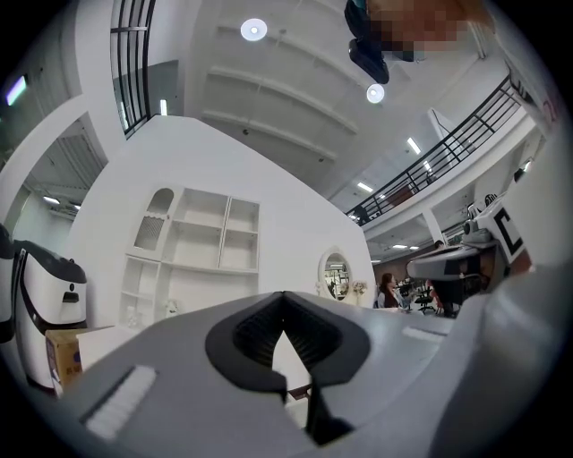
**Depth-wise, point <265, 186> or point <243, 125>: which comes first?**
Point <265, 186>

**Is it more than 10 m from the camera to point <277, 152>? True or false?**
False

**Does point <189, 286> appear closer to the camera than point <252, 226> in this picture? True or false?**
True

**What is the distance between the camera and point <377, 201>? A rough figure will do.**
4.3 m

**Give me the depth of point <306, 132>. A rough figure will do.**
4.6 m

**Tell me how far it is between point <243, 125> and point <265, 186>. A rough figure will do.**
4.3 m

